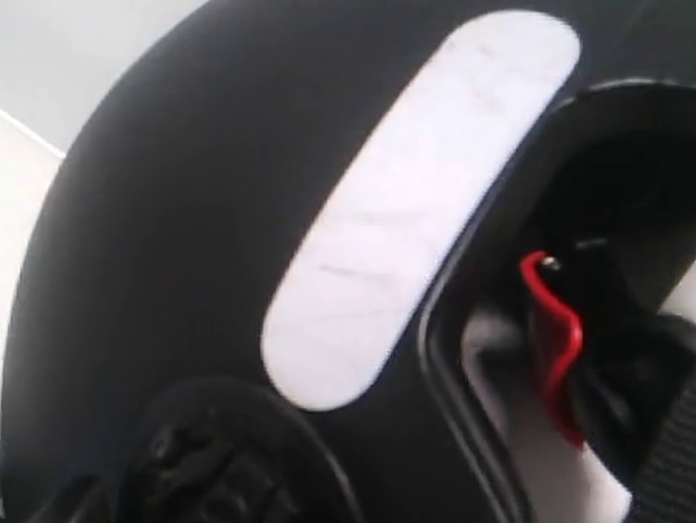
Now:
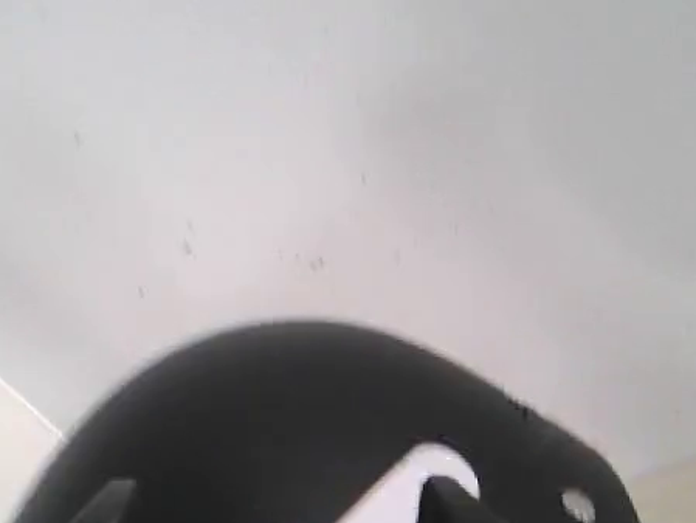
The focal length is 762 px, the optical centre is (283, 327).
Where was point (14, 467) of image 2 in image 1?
hidden
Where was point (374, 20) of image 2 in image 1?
out of view
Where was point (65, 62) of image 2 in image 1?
out of view
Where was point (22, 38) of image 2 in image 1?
out of view
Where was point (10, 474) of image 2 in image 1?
hidden
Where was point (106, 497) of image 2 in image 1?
on the gripper
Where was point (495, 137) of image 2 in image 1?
out of view
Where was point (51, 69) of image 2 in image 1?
out of view
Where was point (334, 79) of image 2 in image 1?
out of view
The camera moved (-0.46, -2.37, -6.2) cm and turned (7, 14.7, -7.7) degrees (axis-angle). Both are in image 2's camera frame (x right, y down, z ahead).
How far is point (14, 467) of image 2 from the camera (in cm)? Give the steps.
In image 1: hidden, so can't triangulate
Depth by eye ≈ 96.4 cm
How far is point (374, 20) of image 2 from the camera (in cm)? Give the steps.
In image 1: out of view, so can't triangulate
Depth by eye ≈ 52.6 cm
